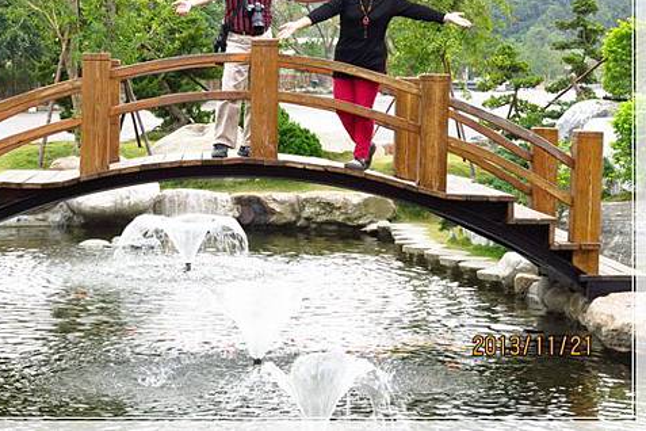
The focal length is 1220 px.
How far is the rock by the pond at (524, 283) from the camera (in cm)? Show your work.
Opposite edges: (513, 279), (539, 279)
Physical size ≈ 24.2 cm
Apparent size = 539 − 513 = 26 px
Distance from the camera = focal length × physical size / apparent size = 1220 × 24.2 / 26 = 1135.5 cm
